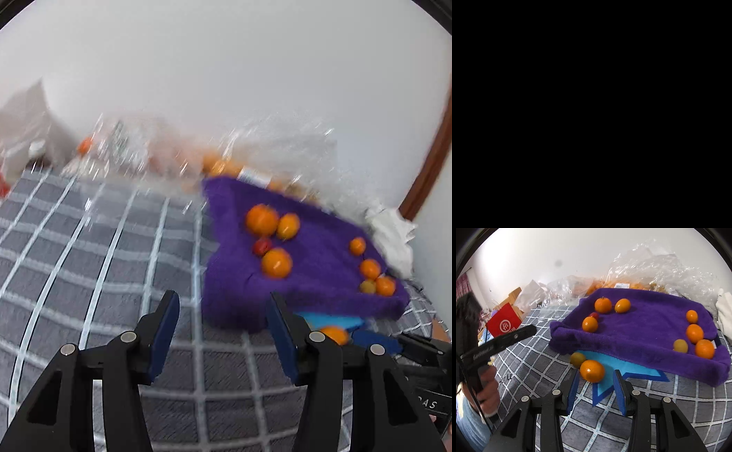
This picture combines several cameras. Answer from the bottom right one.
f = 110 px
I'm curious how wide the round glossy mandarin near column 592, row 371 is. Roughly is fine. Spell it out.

four centimetres

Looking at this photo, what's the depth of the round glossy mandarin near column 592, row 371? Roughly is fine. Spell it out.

thirteen centimetres

